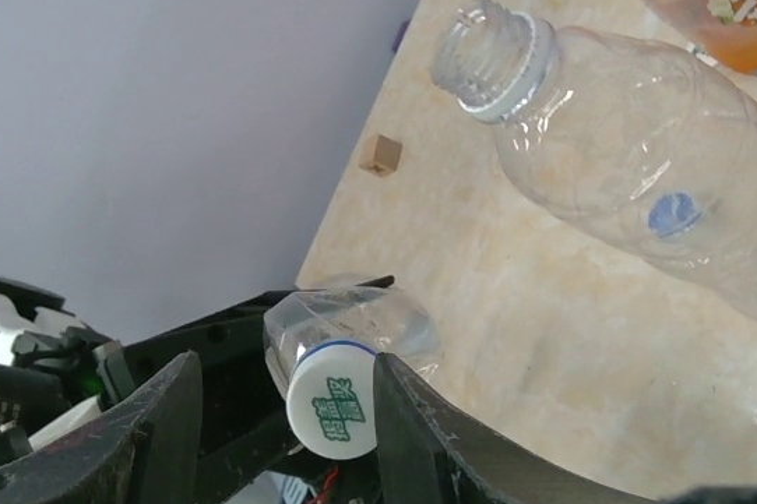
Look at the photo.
How far left or right should I steer the arm to line up with the white cap near <331, 386>? Give it in cm. A rough figure will do. Reply in plain English.
Answer:
I need to move sideways to line up with the white cap near <331, 386>, and the move is 1cm right.
Give me the depth of the white cap near <331, 386>. Give it in cm. A rough figure will do. Reply in plain English.
Answer:
The camera's distance to the white cap near <331, 386> comes out to 16cm.
